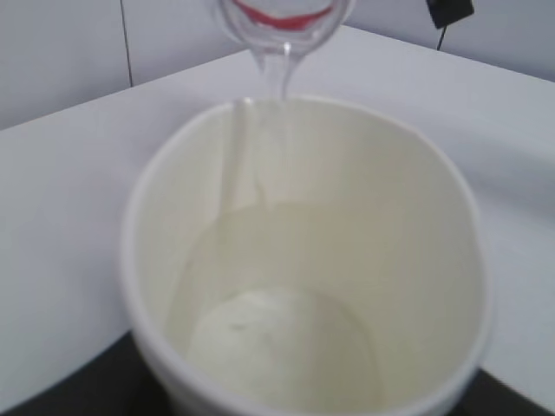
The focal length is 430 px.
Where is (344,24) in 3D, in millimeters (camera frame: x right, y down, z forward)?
(114, -289, 732)

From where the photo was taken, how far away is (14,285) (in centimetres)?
21.1

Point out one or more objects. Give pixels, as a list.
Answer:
- water [279,73]

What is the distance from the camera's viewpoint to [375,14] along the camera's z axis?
695 mm

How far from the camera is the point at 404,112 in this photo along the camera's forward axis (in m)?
0.435

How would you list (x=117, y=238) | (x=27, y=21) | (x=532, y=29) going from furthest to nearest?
(x=532, y=29), (x=27, y=21), (x=117, y=238)

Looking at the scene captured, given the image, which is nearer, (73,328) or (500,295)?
(73,328)

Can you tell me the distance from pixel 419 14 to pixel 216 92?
389 millimetres

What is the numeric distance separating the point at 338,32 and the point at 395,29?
0.301 ft

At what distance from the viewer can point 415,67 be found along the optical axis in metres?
0.561

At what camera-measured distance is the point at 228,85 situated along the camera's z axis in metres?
0.447

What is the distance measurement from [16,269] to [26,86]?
0.188 m

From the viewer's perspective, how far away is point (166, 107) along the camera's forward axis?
0.389 meters

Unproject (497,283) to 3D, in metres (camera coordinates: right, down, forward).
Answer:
(0.125, 0.051, 0.245)

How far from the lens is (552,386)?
0.194 m

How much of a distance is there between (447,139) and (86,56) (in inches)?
12.98

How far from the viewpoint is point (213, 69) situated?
18.92 inches

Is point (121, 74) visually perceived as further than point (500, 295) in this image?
Yes
